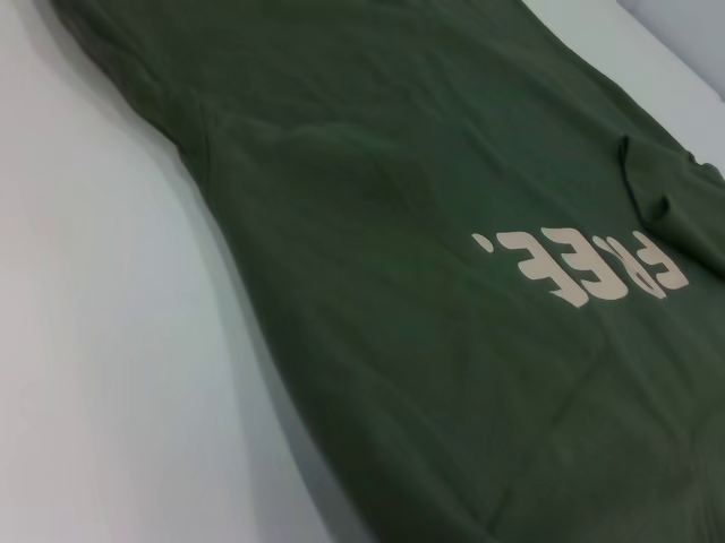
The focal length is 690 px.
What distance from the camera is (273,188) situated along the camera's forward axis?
30.0 centimetres

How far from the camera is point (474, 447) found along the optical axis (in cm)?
24.9

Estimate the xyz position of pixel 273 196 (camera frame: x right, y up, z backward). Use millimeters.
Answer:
(-35, 34, -296)

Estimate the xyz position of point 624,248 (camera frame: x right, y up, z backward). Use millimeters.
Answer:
(165, 17, -426)

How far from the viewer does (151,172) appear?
28.1cm

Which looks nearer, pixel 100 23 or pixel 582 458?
pixel 582 458

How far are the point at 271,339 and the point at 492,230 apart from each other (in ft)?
0.54

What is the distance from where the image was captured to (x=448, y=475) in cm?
23.3

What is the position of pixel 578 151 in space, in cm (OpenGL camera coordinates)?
(16.1, 9.0, -50.0)

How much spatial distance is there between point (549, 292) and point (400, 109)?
5.80 inches

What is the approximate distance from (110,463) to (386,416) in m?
0.09

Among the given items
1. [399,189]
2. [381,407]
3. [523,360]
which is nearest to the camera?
[381,407]

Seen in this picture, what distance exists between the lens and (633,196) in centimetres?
48.3

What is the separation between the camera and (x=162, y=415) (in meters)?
0.21

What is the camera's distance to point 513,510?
23.8cm

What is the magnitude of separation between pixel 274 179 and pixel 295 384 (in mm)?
106

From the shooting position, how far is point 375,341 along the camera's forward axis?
26.3cm

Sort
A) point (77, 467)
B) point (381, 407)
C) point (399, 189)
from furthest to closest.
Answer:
point (399, 189) → point (381, 407) → point (77, 467)

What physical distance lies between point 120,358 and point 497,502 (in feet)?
0.44

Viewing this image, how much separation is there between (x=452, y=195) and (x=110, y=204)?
0.609ft

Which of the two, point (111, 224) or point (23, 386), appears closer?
point (23, 386)

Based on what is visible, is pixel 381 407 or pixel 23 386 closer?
pixel 23 386

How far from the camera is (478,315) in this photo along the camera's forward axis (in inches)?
12.08
